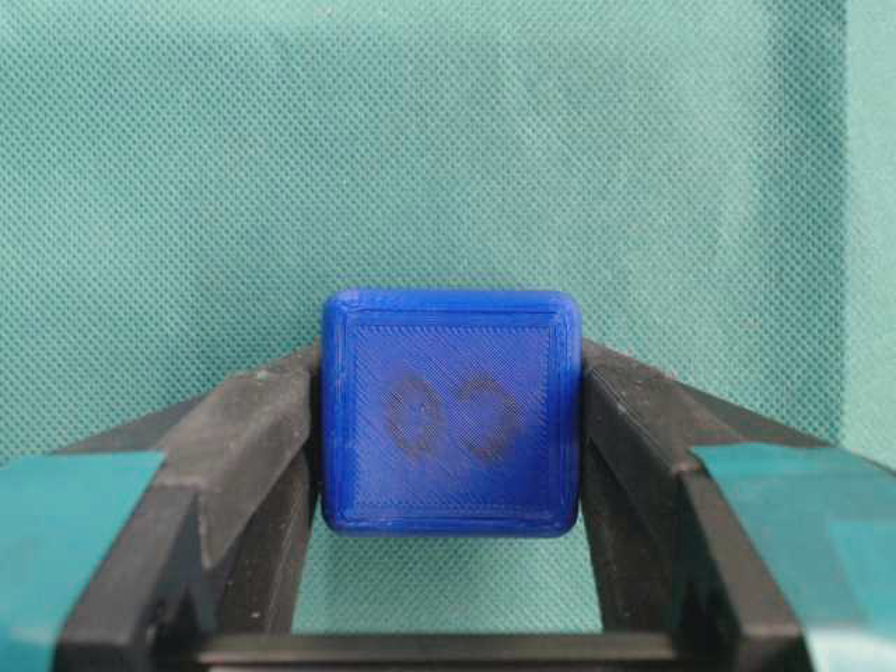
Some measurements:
The width across the block works out to 0.039 meters.
